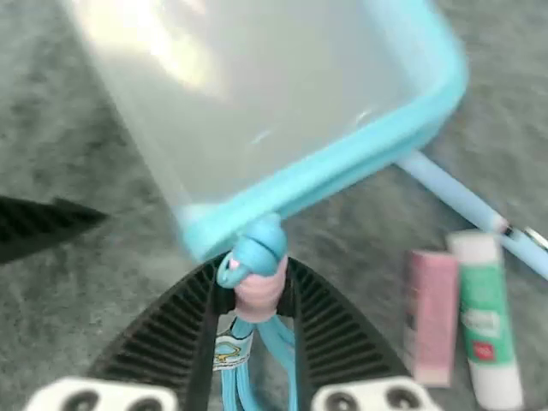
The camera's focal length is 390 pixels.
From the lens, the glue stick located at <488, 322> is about 17.1 centimeters away.
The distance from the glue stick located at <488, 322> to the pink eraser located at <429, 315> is 2.7 centimeters.
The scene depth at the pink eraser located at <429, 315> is 17.0 centimeters.
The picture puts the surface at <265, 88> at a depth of 17.7 centimeters.
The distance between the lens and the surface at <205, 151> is 17.5 centimeters.
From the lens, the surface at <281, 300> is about 12.4 centimeters away.
